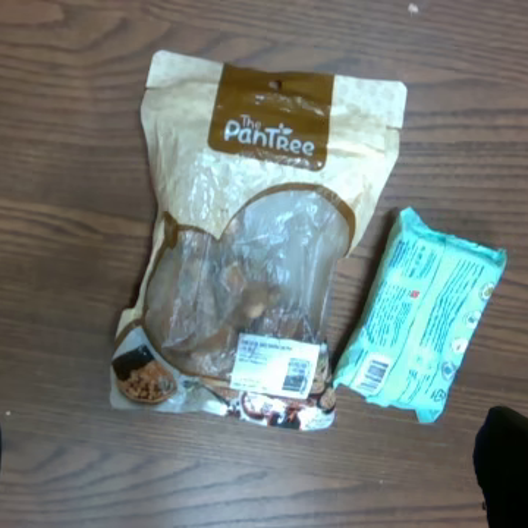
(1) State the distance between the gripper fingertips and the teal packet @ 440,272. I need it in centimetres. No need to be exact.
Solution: 24
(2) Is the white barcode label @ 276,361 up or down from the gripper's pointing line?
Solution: down
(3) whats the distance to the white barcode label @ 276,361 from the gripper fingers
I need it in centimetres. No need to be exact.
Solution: 20
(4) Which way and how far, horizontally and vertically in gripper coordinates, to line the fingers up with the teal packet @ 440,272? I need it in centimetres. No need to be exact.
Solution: right by 13 / down by 6
